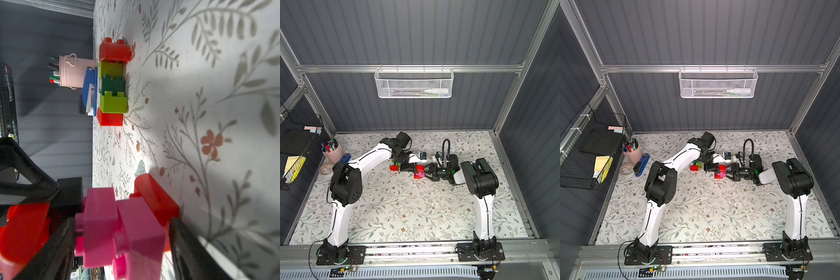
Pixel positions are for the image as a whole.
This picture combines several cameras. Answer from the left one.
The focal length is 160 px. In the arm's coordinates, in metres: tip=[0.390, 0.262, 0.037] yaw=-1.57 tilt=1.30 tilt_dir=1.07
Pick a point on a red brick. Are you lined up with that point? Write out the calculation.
Red brick: at (156, 201)
Spot straight below the gripper: (126, 226)
Gap right in the image ≈ -0.003 m
Gap up in the image ≈ 0.012 m
Image right, in the arm's axes = (cos(yaw), sin(yaw)) = (cos(-1.57), sin(-1.57)) = (0.001, -1.000)
Image up, in the arm's axes = (-sin(yaw), cos(yaw)) = (1.000, 0.001)
Move = gap right × image right + gap up × image up = -0.003 × (0.001, -1.000) + 0.012 × (1.000, 0.001) = (0.012, 0.003) m
Goal = tip + move = (0.390, 0.262) + (0.012, 0.003) = (0.402, 0.265) m
Length of the move = √(0.012² + 0.003²) = 0.012 m
Lined up (within 0.02 m)? 0.012 < 0.02, so yes
